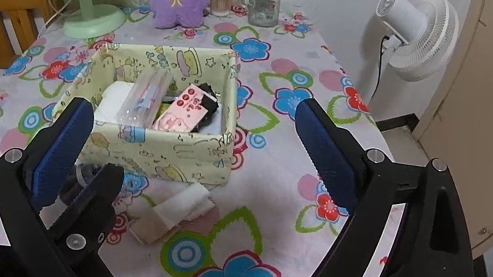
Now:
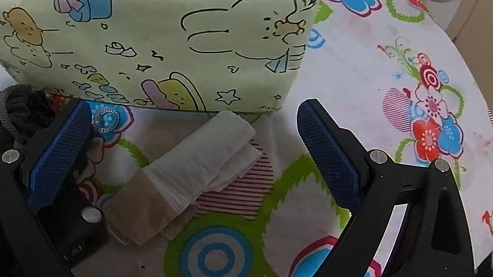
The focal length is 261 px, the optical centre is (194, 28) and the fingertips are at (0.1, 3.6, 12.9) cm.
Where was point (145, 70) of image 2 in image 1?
[157, 162]
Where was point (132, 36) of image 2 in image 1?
[152, 149]
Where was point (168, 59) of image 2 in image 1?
[168, 159]
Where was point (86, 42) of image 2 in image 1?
[130, 149]
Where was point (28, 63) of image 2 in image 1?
[94, 153]
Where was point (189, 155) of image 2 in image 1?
[176, 202]
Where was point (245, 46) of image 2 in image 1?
[201, 157]
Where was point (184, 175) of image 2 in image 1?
[172, 213]
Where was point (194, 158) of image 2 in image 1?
[178, 204]
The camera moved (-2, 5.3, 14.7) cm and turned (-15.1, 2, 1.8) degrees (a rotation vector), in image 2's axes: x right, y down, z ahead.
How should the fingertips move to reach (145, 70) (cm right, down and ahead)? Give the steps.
Match in image 1: (157, 162)
Lens distortion: too large to triangulate
Depth: about 12.7 cm
Right of the camera = (x - centre x) * depth / focal length = (145 - 194) * 12.7 / 261 = -2.4 cm
Down from the camera = (y - centre y) * depth / focal length = (70 - 28) * 12.7 / 261 = 2.0 cm
Offset = (right, down, depth) - fingertips = (-2.4, 2.0, 12.7) - (0.1, 3.6, 12.9) = (-2.5, -1.6, -0.2) cm
Between the fingers? maybe
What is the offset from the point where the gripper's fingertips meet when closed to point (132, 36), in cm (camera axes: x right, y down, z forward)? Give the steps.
Match in image 1: (152, 149)
Lens distortion: too large to triangulate
Depth: about 11.0 cm
Right of the camera = (x - centre x) * depth / focal length = (132 - 194) * 11.0 / 261 = -2.6 cm
Down from the camera = (y - centre y) * depth / focal length = (36 - 28) * 11.0 / 261 = 0.3 cm
Offset = (right, down, depth) - fingertips = (-2.6, 0.3, 11.0) - (0.1, 3.6, 12.9) = (-2.7, -3.3, -1.9) cm
Between the fingers? no
